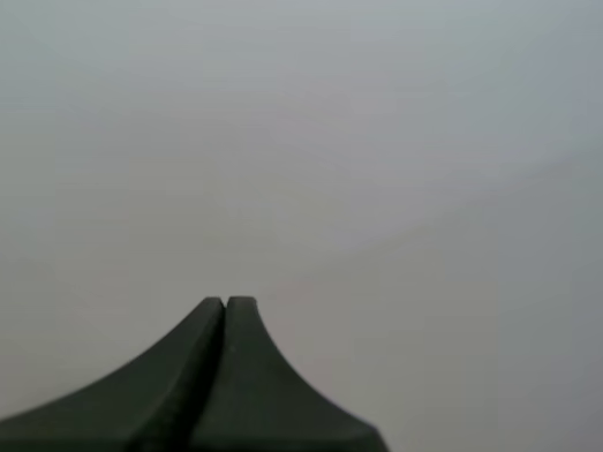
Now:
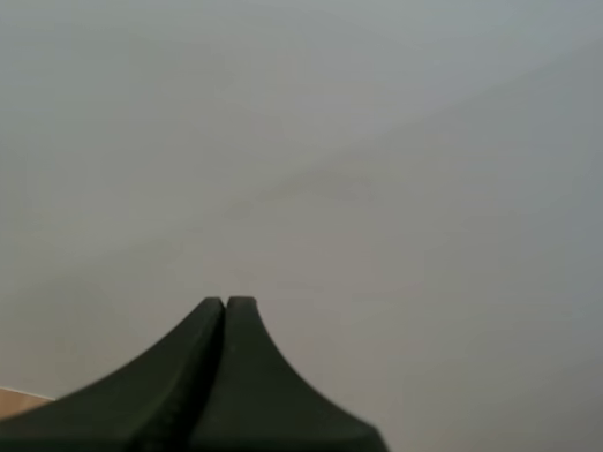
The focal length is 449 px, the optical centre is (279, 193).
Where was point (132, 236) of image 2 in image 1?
[105, 366]
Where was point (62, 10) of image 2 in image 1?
[58, 172]
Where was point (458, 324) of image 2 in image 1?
[412, 437]
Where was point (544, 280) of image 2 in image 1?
[482, 390]
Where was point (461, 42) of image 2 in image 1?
[384, 193]
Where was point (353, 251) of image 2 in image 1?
[311, 371]
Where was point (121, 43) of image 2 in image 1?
[107, 197]
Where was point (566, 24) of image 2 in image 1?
[461, 180]
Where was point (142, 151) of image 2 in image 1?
[119, 287]
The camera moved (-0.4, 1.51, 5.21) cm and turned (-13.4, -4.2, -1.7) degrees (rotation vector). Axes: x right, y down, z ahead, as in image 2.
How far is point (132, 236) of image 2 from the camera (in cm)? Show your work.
Same point in image 1: (105, 366)
Lens distortion: small
Corrected for the turn = (105, 366) rotated by (13.4, 4.2, 1.7) degrees = (147, 247)
Shift in x = 147 - 132 = 15 px
Pixels from centre = 147 - 279 = -132 px
Depth = (focal length · move right - pixels from centre · move ahead) / shift = (449 · (-0.4) - (-132) · 5.21) / 15 = (-179.6 - (-687.72)) / 15 = 508.12 / 15 = 33.9 cm
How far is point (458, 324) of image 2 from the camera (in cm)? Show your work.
Same point in image 1: (412, 437)
Lens distortion: small
Corrected for the turn = (412, 437) rotated by (13.4, 4.2, 1.7) degrees = (429, 322)
Shift in x = 429 - 458 = -29 px
Pixels from centre = 429 - 279 = 150 px
Depth = (focal length · move right - pixels from centre · move ahead) / shift = (449 · (-0.4) - 150 · 5.21) / (-29) = (-179.6 - 781.5) / (-29) = -961.1 / (-29) = 33.1 cm
